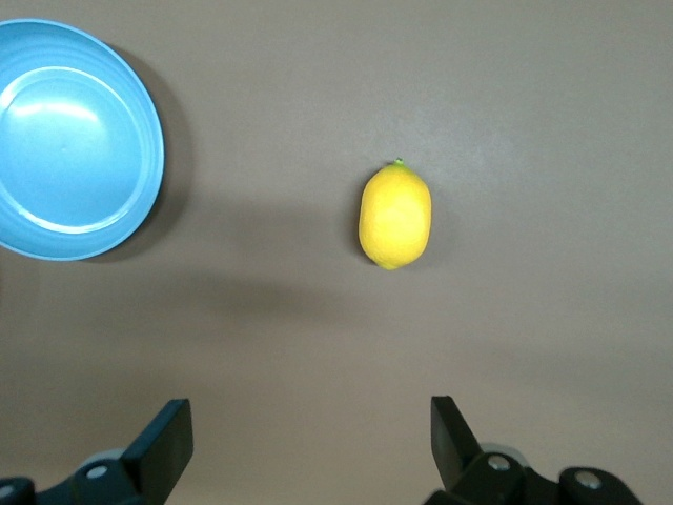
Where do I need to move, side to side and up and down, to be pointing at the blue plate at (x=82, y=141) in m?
0.216 to the left, then 0.136 up
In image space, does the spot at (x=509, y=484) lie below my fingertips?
yes
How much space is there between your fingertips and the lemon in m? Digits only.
0.188
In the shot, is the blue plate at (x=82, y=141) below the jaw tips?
no
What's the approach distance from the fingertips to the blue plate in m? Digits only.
0.215
